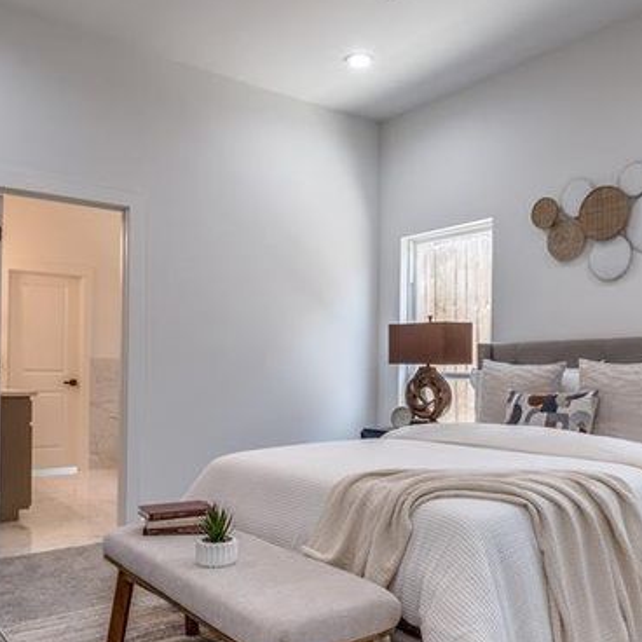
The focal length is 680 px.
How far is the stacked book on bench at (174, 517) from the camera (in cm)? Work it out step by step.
Endpoints: (138, 514), (207, 513)
True size ~ 23.8 cm
Size in the image = sqrt((207 - 138)**2 + (514 - 513)**2) = 69 px
Depth = focal length * true size / size in the image = 680 * 23.8 / 69 = 234.6 cm
